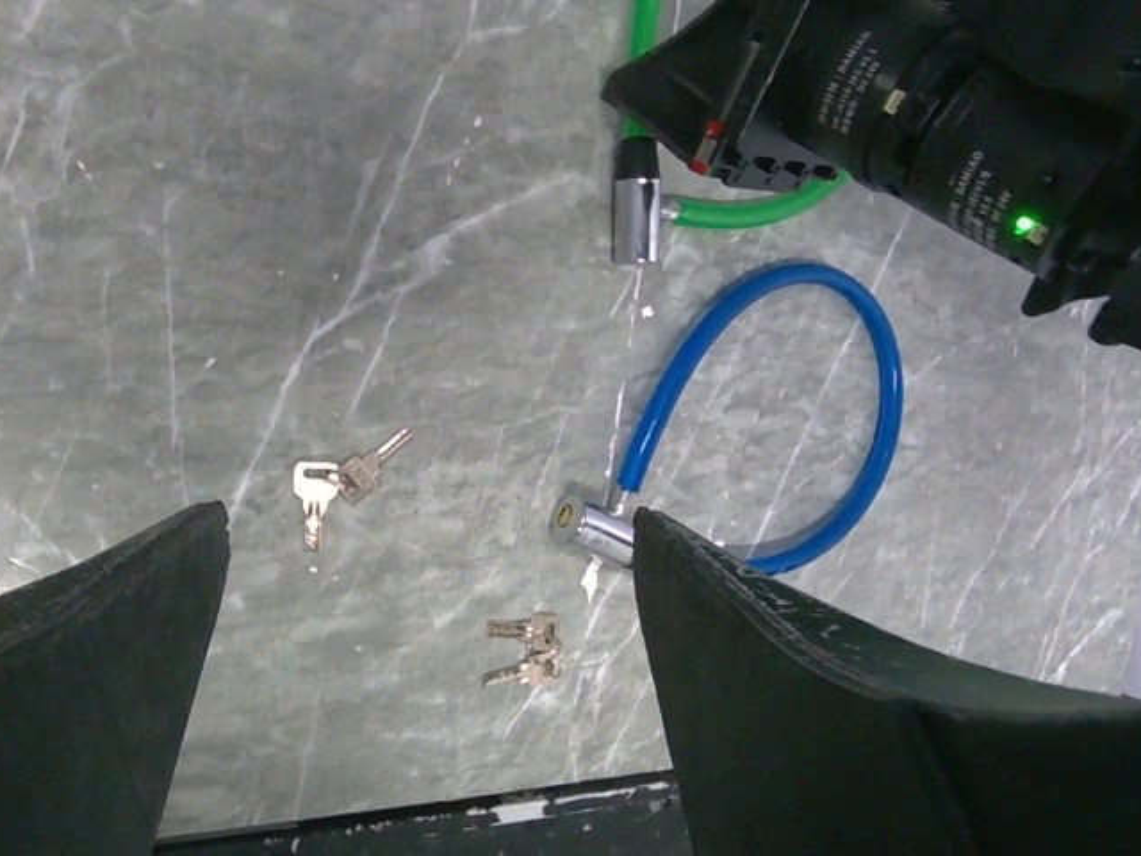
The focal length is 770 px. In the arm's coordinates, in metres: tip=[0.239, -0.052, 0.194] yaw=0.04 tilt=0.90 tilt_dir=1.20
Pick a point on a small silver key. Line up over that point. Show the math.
Small silver key: pixel (362, 468)
Spot straight below the gripper: (241, 437)
Error right in the picture: about 0.051 m
Error up in the picture: about -0.014 m
Picture right, in the arm's axes = (cos(yaw), sin(yaw)) = (cos(0.04), sin(0.04)) = (0.999, 0.040)
Picture up, in the arm's axes = (-sin(yaw), cos(yaw)) = (-0.040, 0.999)
Move = error right * picture right + error up * picture up = 0.051 * (0.999, 0.040) + (-0.014) * (-0.040, 0.999) = (0.052, -0.012) m
New position = tip + move = (0.239, -0.052) + (0.052, -0.012) = (0.291, -0.064) m
Length of the move = sqrt(0.052^2 + (-0.012)^2) = 0.053 m
Lined up before moving (within 0.02 m)? 0.053 >= 0.02, so no
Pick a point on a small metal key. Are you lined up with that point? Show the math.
Small metal key: pixel (535, 669)
Spot straight below the gripper: (241, 437)
Error right in the picture: about 0.146 m
Error up in the picture: about -0.124 m
Picture right, in the arm's axes = (cos(yaw), sin(yaw)) = (cos(0.04), sin(0.04)) = (0.999, 0.040)
Picture up, in the arm's axes = (-sin(yaw), cos(yaw)) = (-0.040, 0.999)
Move = error right * picture right + error up * picture up = 0.146 * (0.999, 0.040) + (-0.124) * (-0.040, 0.999) = (0.151, -0.118) m
New position = tip + move = (0.239, -0.052) + (0.151, -0.118) = (0.390, -0.170) m
Length of the move = sqrt(0.151^2 + (-0.118)^2) = 0.192 m
Lined up (within 0.02 m)? 0.192 >= 0.02, so no
